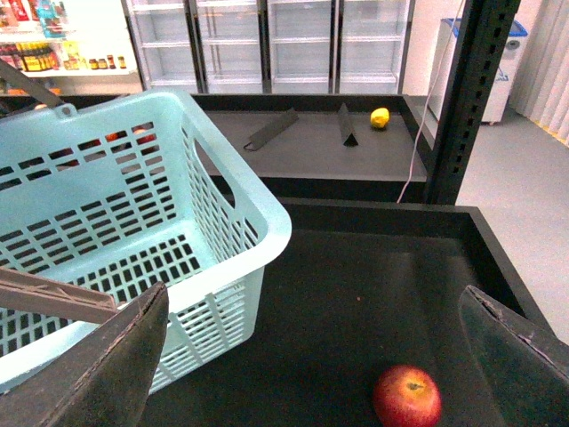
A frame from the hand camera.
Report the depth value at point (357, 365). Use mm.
523 mm.
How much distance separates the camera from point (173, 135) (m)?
Estimated at 0.436 m.
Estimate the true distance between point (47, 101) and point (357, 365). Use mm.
515 mm or so.
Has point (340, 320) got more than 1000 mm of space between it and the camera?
no
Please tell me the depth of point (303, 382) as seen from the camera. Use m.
That's 0.503 m.
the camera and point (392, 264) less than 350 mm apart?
no
